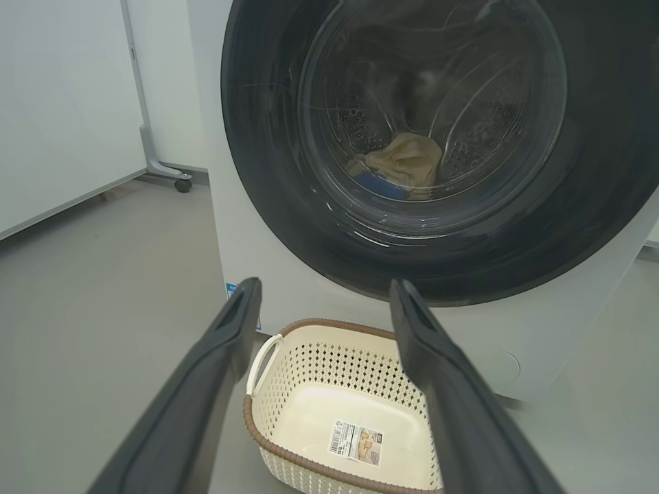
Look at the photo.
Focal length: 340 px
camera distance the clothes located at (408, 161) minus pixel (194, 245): -42.5 cm
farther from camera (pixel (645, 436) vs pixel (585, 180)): pixel (645, 436)
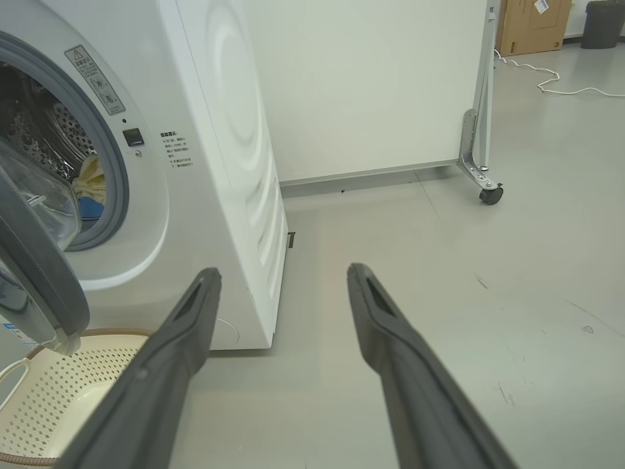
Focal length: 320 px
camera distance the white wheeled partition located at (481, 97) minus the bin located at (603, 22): -146.8 cm
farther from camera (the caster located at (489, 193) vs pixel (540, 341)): the caster located at (489, 193)
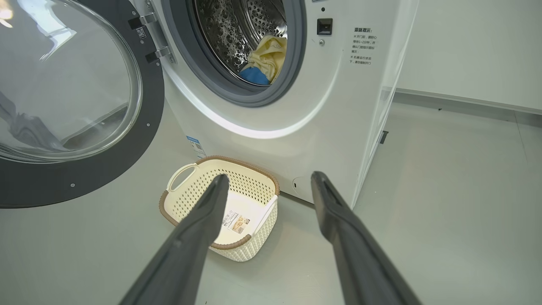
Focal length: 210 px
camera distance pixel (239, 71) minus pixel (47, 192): 18.4 cm
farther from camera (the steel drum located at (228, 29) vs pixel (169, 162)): pixel (169, 162)
